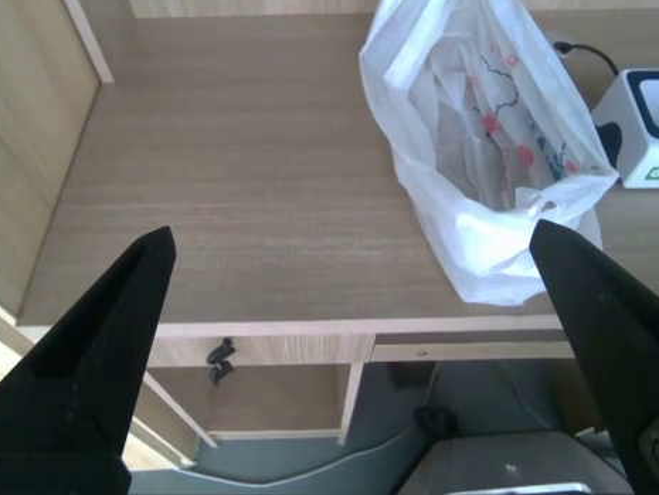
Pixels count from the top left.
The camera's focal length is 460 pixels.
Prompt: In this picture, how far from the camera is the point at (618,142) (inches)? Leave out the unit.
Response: 19.8

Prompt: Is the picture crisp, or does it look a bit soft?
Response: It looks a bit soft and grainy, with fine details not very crisp.

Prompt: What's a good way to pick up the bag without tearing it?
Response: Grip its gathered upper edge gently and lift slowly.

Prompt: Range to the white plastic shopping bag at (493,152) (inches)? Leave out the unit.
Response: 20.3

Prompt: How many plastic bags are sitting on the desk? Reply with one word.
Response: One

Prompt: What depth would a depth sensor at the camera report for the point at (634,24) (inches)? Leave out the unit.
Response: 27.0

